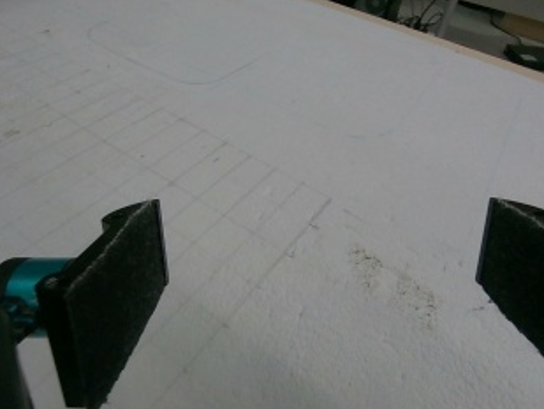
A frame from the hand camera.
[INFO] point (467, 240) distance from viewpoint: 20.7 cm
[INFO] point (481, 41) observed depth: 202.2 cm
[INFO] deeper object, point (416, 351) vs point (14, 305): Point (416, 351)
[INFO] measured depth of point (344, 36): 37.6 cm
[INFO] sensor-to-point (377, 247) distance: 19.9 cm
[INFO] sensor-to-point (352, 277) distance: 18.5 cm
